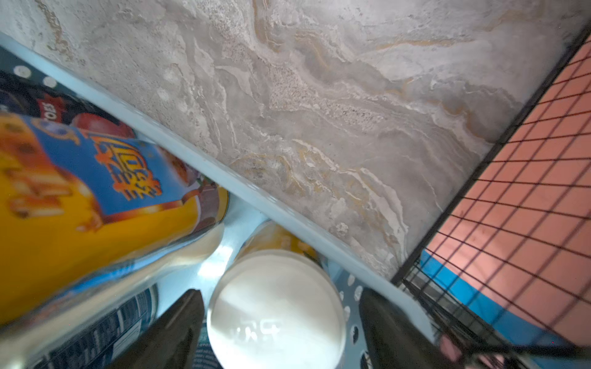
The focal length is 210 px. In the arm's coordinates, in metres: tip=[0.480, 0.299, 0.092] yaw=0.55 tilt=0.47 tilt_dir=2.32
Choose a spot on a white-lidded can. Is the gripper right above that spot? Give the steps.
White-lidded can: pixel (275, 319)
Going straight down, the gripper lands at: (286, 300)
Error right in the picture ≈ -0.002 m
Error up in the picture ≈ 0.000 m
Picture right, in the arm's axes = (cos(yaw), sin(yaw)) = (cos(0.55), sin(0.55)) = (0.853, 0.523)
Picture up, in the arm's axes = (-sin(yaw), cos(yaw)) = (-0.523, 0.853)
Move = error right × picture right + error up × picture up = -0.002 × (0.853, 0.523) + 0.000 × (-0.523, 0.853) = (-0.002, -0.001) m
Goal = tip + move = (0.480, 0.299) + (-0.002, -0.001) = (0.478, 0.298) m
Distance to move = √((-0.002)² + (-0.001)²) = 0.002 m
Lined up (within 0.02 m)? 0.002 < 0.02, so yes
